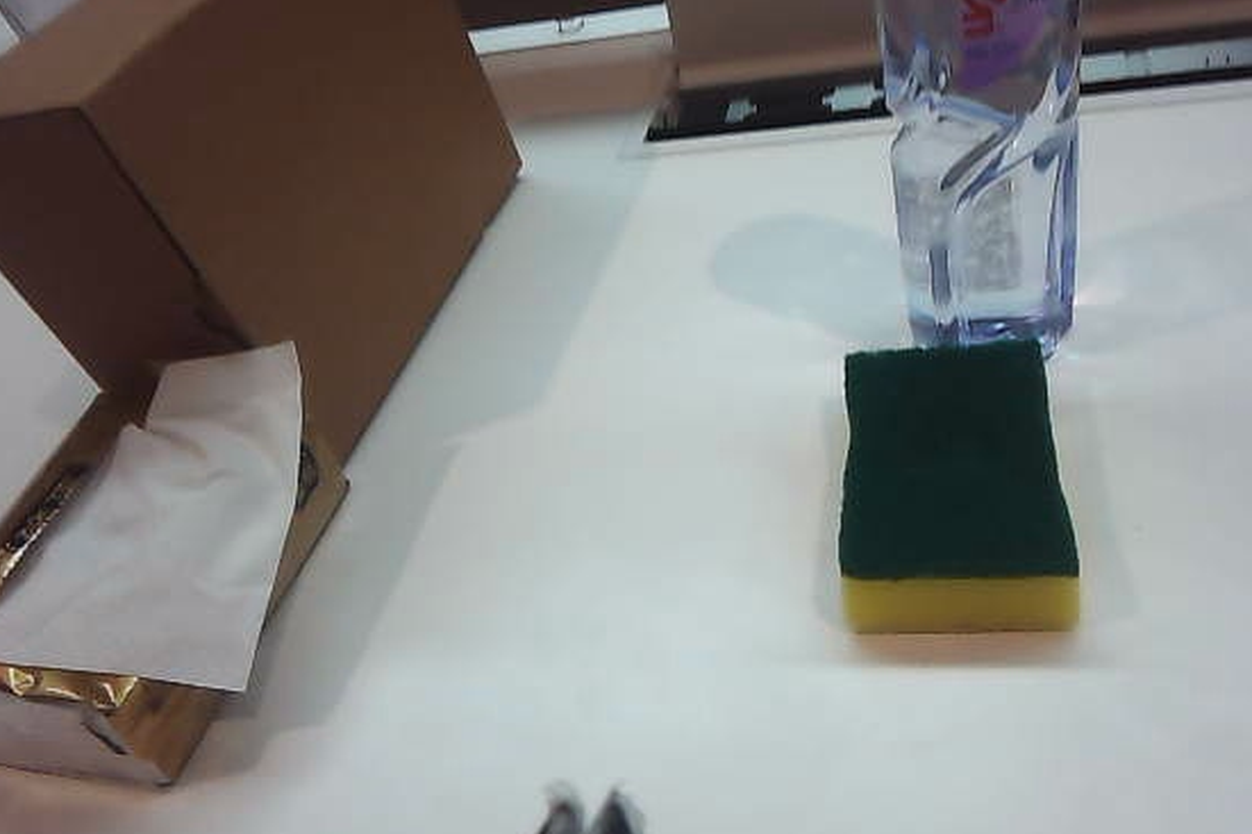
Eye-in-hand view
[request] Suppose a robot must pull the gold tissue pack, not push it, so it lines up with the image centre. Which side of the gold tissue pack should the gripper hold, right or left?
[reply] right
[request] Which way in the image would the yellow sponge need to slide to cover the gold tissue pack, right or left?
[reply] left
